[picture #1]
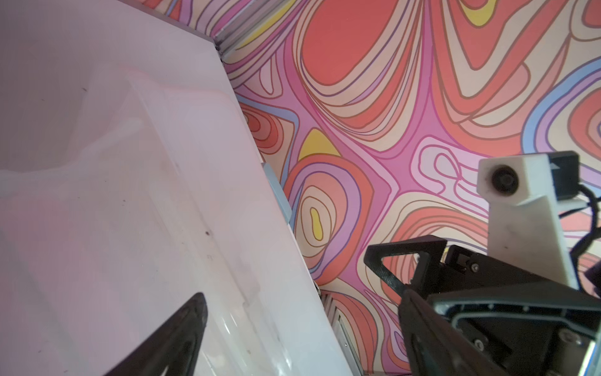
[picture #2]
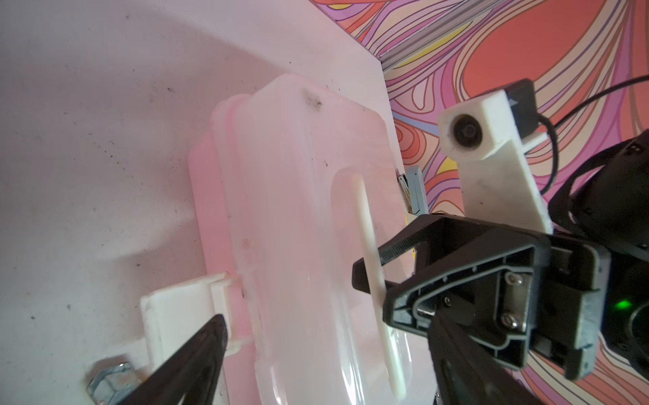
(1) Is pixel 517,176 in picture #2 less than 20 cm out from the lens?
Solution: Yes.
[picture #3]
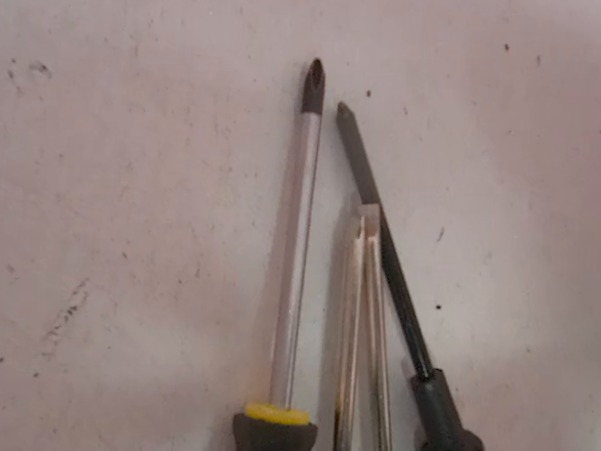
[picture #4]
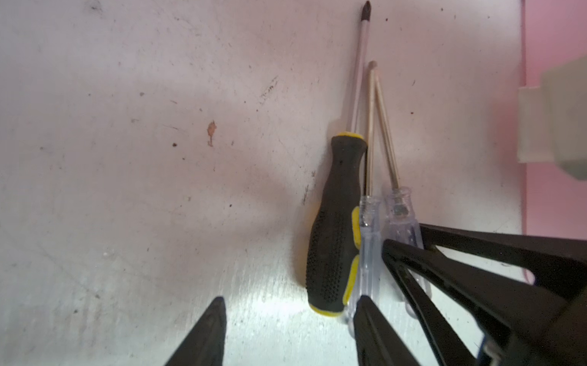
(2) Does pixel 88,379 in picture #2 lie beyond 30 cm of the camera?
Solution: No.
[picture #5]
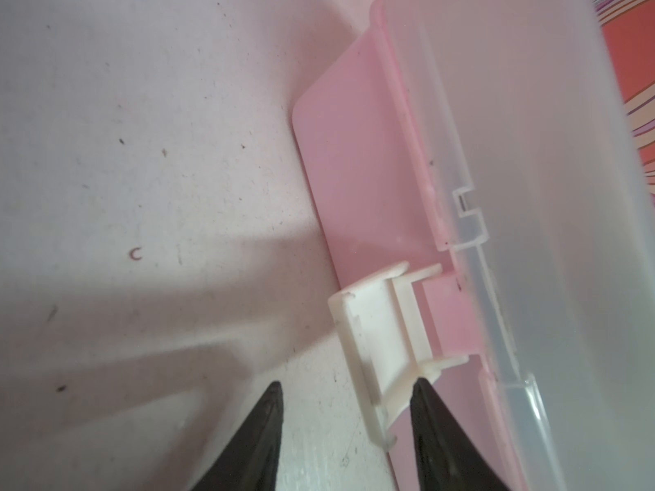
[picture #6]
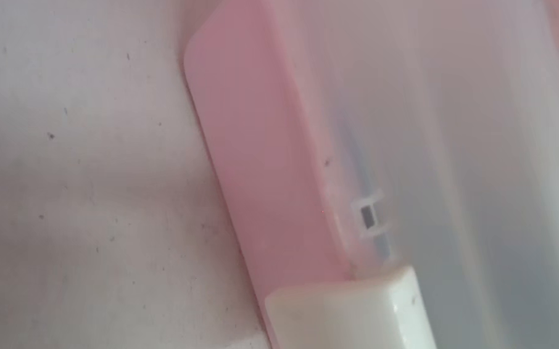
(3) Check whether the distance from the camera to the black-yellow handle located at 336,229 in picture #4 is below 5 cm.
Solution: No.
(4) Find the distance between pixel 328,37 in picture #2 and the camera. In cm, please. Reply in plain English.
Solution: Roughly 43.5 cm.
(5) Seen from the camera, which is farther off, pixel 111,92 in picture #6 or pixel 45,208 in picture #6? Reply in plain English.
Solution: Pixel 111,92 in picture #6 lies farther out.
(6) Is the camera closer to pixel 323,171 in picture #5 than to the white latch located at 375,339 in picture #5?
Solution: No.
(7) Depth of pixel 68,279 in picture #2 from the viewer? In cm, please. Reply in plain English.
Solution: I'd estimate 13.4 cm.
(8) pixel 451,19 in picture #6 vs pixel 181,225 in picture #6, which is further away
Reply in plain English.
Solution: Pixel 181,225 in picture #6, by depth.
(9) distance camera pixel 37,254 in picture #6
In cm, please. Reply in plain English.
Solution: That's 13.4 cm.
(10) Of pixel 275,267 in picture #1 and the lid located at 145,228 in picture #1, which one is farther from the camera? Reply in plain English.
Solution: It's pixel 275,267 in picture #1.
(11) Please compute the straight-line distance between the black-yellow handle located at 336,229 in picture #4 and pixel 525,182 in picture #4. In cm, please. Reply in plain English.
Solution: They're about 19.1 cm apart.
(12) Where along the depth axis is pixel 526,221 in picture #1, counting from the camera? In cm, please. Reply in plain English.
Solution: 14.6 cm or so.
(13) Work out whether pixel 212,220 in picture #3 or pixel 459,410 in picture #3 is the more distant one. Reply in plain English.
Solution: Pixel 459,410 in picture #3 is more distant.
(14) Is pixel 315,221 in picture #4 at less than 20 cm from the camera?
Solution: Yes.
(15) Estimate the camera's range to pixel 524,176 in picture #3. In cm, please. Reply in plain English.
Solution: That's 17.9 cm.
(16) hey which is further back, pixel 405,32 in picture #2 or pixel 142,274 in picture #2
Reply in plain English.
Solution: Pixel 405,32 in picture #2 is further.
